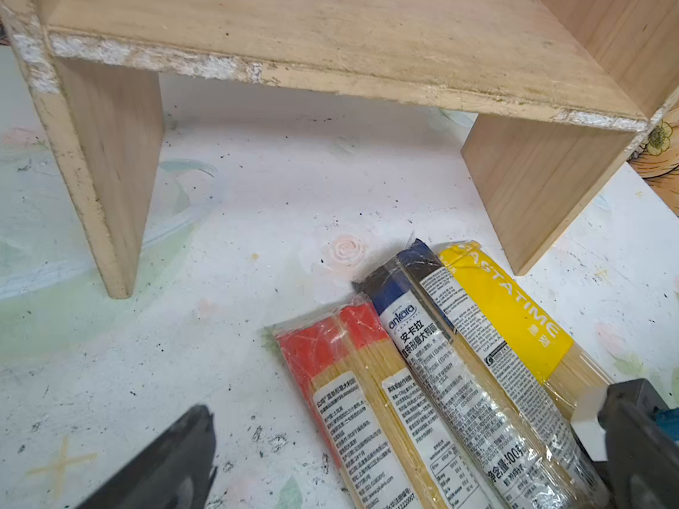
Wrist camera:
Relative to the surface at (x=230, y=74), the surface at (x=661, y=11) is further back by 3.9 centimetres.
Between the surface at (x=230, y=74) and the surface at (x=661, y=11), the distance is 31.1 centimetres.
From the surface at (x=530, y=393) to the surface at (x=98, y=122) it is 35.4 centimetres.
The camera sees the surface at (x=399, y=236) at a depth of 44.1 centimetres.
